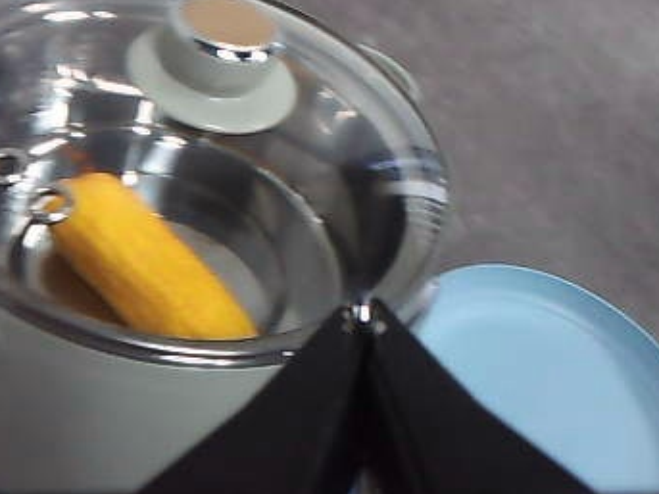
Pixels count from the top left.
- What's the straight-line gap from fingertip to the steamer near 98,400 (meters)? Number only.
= 0.195
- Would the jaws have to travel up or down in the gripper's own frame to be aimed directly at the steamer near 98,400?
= down
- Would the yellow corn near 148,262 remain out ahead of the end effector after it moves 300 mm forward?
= No.
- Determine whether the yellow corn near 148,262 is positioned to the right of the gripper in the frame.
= No.
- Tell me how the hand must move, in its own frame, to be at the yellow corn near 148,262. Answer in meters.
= left by 0.092, down by 0.105, forward by 0.220
